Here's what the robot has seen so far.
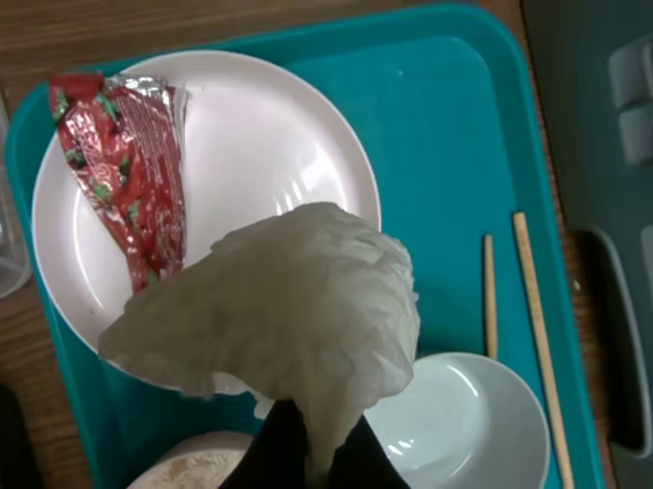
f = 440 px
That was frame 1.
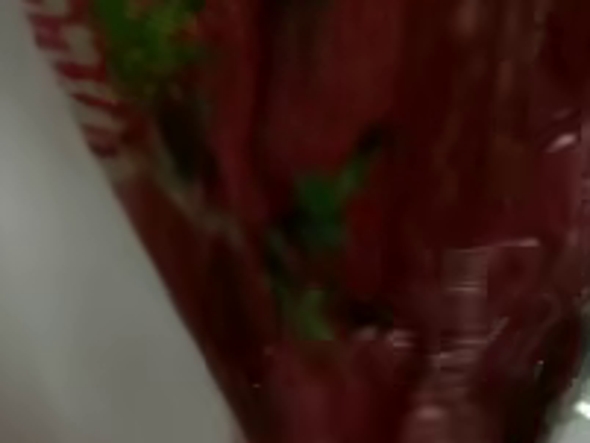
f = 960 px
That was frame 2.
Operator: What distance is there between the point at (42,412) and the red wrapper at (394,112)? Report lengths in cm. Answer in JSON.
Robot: {"value_cm": 6.3}
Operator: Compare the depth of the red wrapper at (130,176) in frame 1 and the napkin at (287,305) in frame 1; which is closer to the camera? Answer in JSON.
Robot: {"value": "napkin"}
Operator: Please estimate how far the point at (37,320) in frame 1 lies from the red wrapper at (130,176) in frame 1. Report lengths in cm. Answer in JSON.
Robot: {"value_cm": 10.6}
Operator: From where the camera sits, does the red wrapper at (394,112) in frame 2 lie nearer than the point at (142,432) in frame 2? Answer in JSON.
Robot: {"value": true}
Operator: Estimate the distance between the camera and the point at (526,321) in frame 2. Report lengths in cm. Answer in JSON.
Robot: {"value_cm": 7.7}
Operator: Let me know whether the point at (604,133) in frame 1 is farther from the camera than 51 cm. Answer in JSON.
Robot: {"value": false}
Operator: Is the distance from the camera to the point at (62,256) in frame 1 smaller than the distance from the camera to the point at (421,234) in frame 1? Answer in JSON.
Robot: {"value": true}
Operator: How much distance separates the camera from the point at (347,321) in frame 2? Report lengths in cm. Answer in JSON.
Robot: {"value_cm": 7.8}
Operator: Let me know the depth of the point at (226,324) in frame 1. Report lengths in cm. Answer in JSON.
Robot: {"value_cm": 10.6}
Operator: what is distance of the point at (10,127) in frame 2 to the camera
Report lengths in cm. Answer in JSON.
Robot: {"value_cm": 9.8}
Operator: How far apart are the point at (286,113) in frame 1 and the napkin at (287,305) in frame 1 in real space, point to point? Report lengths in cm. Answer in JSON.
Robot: {"value_cm": 17.4}
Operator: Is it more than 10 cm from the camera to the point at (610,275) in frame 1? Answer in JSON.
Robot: {"value": true}
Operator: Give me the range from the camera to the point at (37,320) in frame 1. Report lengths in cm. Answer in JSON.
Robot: {"value_cm": 24.9}
